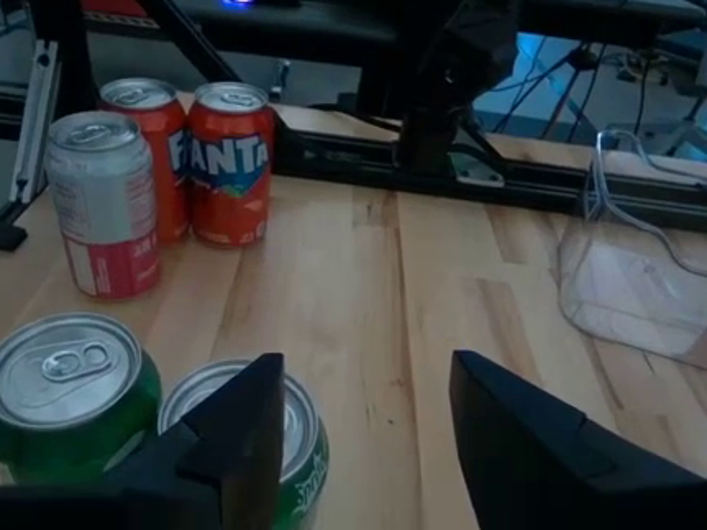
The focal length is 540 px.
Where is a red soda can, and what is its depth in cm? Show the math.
Location: (141, 97)
Edge pixels: (132, 79), (188, 216)
Span in pixels = sqrt((188 - 132)**2 + (216 - 79)**2) = 148 px
Actual span ~ 11.1 cm
Depth = focal length * actual span / span in pixels = 540 * 11.1 / 148 = 40.5 cm
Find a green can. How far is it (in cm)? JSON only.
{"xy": [305, 442], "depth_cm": 18.0}
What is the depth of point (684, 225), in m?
0.57
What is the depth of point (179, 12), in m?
0.48
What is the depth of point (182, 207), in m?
0.44
